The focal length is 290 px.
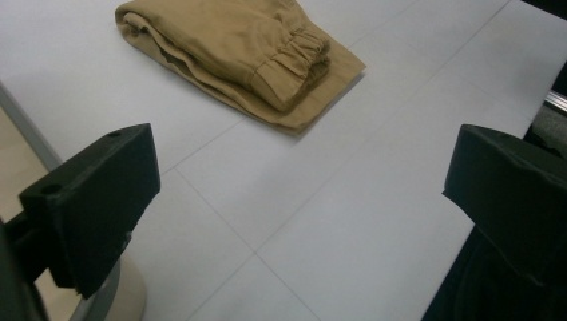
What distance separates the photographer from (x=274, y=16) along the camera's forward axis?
0.989 ft

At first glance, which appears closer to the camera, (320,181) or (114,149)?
(114,149)

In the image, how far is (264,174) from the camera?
0.752ft

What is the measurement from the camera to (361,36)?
0.34m

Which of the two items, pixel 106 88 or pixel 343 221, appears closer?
pixel 343 221

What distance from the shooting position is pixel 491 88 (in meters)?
0.32

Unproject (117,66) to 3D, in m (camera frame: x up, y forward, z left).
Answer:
(0.089, 0.274, 0.157)

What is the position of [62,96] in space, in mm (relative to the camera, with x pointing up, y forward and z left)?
(54, 246, 189)

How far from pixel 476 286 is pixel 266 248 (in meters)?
0.16

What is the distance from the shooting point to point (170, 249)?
189mm

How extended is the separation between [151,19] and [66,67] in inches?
3.55

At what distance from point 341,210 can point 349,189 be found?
2.1 cm

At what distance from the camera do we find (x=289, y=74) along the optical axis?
254mm

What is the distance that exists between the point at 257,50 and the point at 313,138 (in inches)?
3.73

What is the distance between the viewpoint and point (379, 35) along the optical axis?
350mm

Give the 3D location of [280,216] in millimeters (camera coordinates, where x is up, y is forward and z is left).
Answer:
(-41, 213, 1)

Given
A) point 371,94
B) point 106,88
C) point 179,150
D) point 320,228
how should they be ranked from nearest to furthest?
1. point 320,228
2. point 179,150
3. point 106,88
4. point 371,94

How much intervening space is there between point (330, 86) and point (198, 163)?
0.478 feet

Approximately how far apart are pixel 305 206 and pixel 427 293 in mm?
101

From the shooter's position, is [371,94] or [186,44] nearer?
[186,44]

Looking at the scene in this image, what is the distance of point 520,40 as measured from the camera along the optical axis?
38.4 cm

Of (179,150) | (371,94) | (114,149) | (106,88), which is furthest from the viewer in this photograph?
(371,94)

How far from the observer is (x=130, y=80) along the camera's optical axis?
0.871 feet
